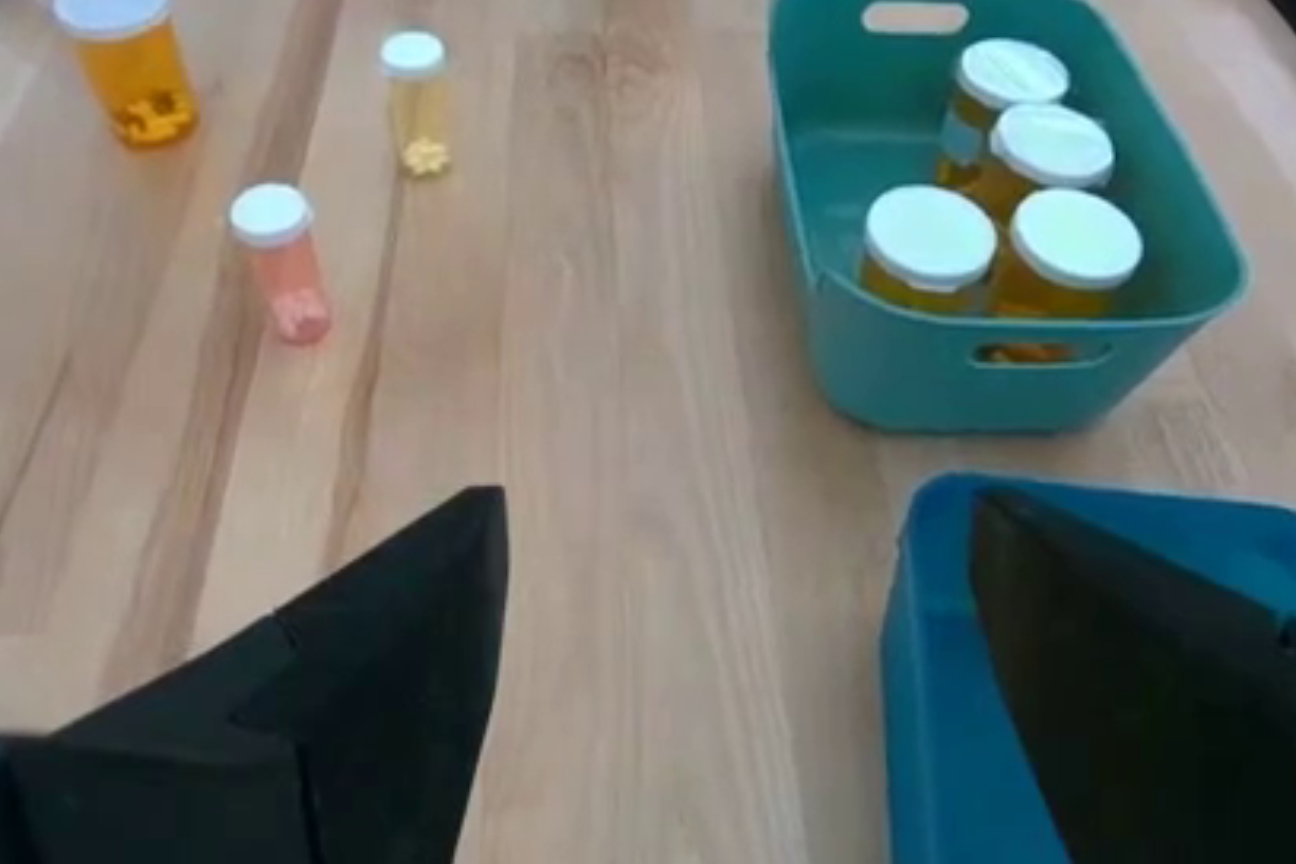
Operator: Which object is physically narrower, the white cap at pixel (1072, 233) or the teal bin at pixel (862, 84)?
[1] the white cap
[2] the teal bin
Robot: 1
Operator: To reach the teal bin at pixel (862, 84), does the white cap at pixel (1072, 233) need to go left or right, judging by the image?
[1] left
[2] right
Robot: 1
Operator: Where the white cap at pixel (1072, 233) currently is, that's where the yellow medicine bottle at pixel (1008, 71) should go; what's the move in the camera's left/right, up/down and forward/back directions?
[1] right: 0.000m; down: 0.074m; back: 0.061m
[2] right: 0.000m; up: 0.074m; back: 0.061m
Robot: 1
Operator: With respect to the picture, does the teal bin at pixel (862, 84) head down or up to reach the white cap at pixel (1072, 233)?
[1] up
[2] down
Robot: 2
